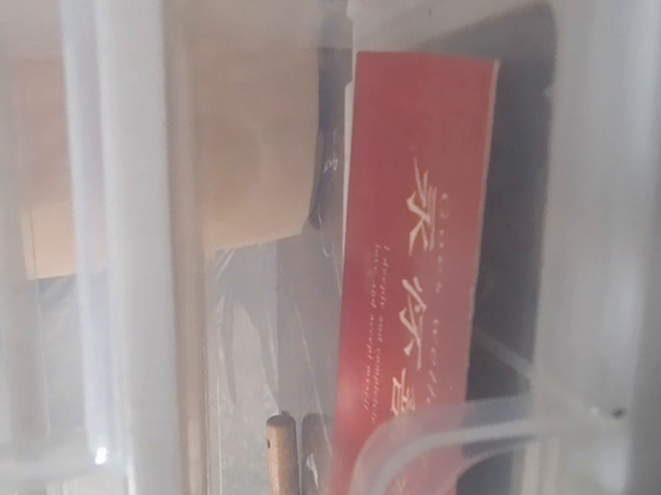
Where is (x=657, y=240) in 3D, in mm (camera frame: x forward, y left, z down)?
(91, -43, 0)

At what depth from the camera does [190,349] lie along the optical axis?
0.272 ft

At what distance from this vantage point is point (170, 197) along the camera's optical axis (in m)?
0.078

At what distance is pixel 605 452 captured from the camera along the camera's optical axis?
99 mm

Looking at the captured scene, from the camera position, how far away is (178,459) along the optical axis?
0.080m

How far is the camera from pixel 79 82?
0.255ft

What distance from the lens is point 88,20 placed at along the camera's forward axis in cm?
7.6

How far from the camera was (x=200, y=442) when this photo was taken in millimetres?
85

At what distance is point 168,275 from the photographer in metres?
0.078

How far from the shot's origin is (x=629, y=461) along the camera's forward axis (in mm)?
95
